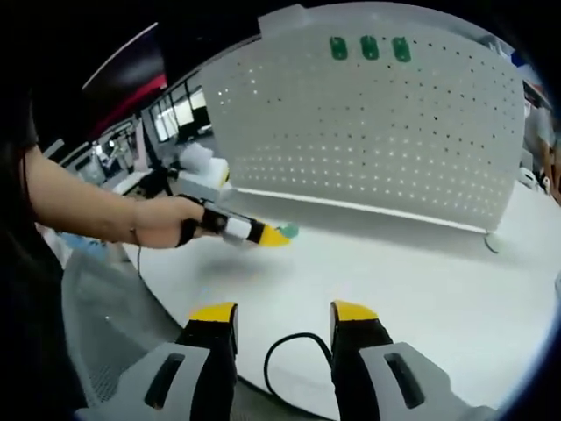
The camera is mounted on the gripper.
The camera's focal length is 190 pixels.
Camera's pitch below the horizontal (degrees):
34°
